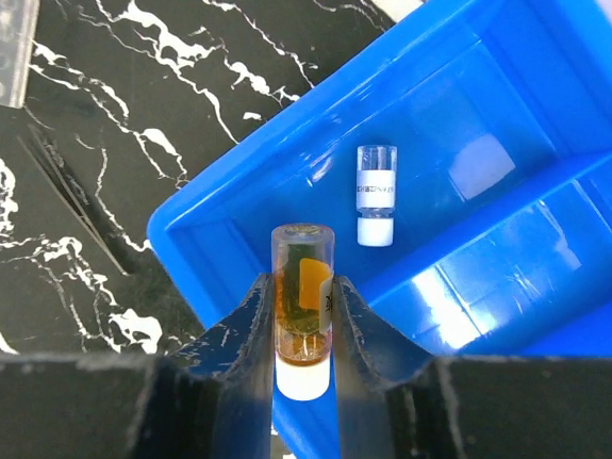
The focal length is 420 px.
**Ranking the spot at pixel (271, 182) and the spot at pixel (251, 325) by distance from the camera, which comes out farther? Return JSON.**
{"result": "spot at pixel (271, 182)"}

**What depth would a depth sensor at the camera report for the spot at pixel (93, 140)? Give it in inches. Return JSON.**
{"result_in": 11.1}

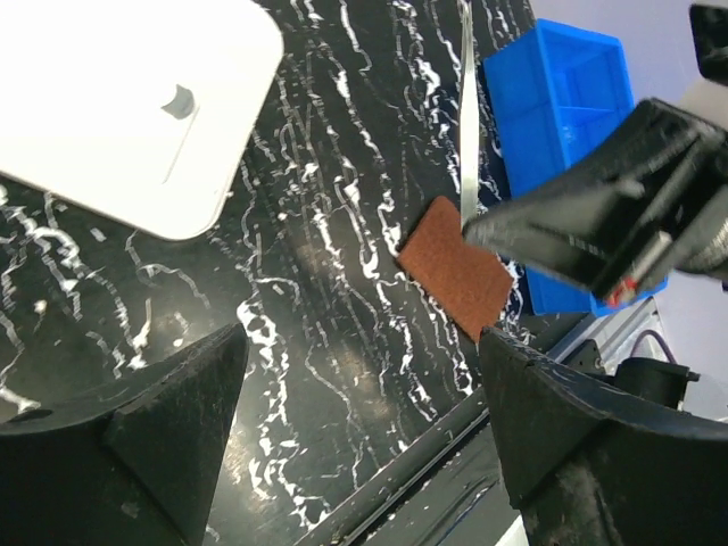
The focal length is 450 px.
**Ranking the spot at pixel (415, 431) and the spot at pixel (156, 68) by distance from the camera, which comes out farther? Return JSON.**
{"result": "spot at pixel (415, 431)"}

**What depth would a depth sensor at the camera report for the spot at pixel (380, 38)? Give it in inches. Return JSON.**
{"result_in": 18.7}

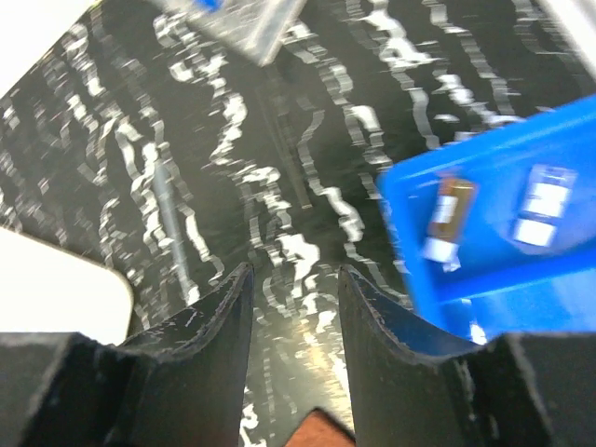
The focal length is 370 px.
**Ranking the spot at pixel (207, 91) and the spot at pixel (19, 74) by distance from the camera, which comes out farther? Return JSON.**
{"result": "spot at pixel (19, 74)"}

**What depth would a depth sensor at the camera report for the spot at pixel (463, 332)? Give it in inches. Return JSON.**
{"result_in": 11.2}

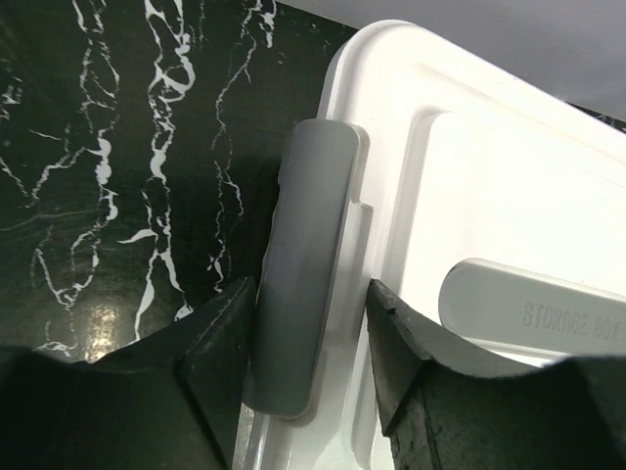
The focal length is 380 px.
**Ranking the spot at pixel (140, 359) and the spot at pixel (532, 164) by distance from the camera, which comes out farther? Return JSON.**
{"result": "spot at pixel (532, 164)"}

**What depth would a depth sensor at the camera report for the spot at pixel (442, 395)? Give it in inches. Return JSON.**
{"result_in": 2.4}

